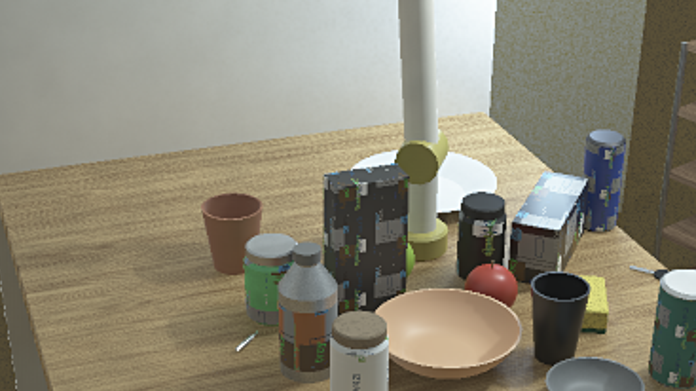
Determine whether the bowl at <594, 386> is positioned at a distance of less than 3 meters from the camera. Yes
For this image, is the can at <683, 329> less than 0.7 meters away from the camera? No
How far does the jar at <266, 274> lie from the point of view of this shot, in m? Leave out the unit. 1.48
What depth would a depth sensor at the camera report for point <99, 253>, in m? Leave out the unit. 1.68
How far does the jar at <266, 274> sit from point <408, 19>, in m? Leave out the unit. 0.35
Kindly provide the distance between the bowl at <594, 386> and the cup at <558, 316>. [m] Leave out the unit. 0.09
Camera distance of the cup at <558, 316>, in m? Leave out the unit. 1.40
